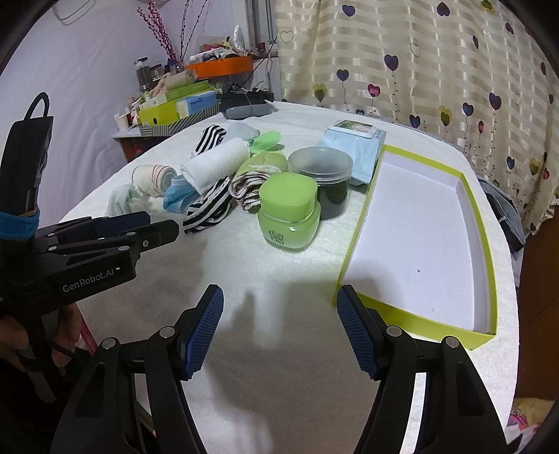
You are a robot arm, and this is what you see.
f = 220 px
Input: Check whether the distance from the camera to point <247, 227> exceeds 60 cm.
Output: Nope
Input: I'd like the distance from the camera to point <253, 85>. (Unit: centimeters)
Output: 81.4 cm
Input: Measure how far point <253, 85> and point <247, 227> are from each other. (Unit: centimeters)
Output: 89.4 cm
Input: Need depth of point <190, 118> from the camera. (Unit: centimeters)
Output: 57.4 cm
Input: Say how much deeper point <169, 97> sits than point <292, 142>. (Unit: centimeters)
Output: 14.9 cm
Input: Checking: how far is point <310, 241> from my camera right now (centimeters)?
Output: 20.7 cm
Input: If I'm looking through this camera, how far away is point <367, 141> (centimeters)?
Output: 23.9 cm
